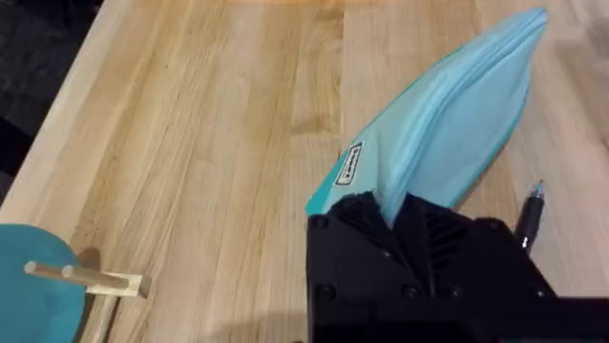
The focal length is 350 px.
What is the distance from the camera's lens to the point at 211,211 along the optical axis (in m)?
0.294

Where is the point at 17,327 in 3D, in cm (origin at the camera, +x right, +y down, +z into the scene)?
(-17.9, 9.6, 21.8)

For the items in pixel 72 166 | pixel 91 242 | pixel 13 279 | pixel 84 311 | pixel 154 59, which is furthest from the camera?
pixel 154 59

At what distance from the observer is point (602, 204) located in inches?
10.00

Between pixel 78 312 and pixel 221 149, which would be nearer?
pixel 78 312

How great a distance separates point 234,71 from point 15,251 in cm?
24.0

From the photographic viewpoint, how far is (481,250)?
117mm

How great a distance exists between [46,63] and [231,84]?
6.142ft

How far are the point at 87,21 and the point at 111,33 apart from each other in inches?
71.09

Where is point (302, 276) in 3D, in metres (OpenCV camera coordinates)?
(0.000, 0.076, 0.261)

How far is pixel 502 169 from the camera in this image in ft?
0.907

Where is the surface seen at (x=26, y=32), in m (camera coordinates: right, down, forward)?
(-1.464, -0.754, 1.840)

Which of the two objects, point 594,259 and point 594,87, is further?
point 594,87

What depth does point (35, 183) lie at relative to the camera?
0.332m

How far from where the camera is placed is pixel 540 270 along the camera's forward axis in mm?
239

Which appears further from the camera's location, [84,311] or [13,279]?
[84,311]

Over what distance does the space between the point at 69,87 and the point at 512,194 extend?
45.2cm

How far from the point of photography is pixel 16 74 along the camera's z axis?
170.7cm

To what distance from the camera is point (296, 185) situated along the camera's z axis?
29.4cm

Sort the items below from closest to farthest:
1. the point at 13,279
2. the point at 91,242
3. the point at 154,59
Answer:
1. the point at 13,279
2. the point at 91,242
3. the point at 154,59

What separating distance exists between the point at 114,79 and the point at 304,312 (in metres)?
0.322

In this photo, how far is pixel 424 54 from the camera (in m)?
0.340

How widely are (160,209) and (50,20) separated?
2.165 metres
